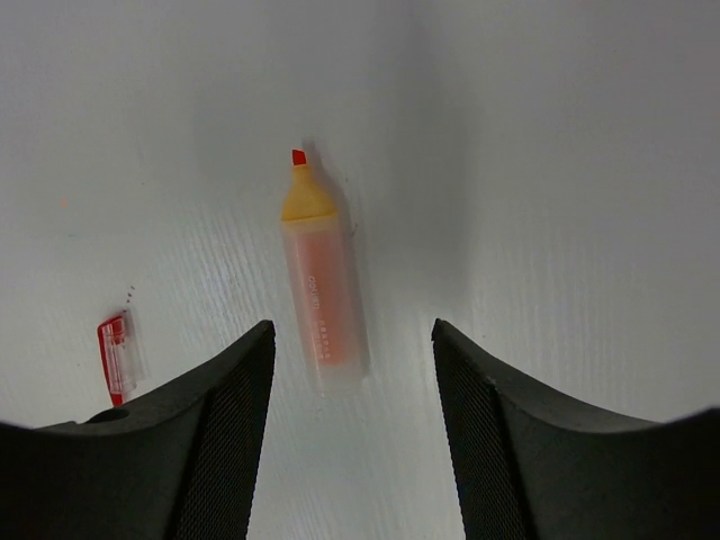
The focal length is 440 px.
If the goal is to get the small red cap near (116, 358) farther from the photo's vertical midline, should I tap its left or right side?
right
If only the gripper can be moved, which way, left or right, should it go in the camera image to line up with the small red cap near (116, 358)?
left
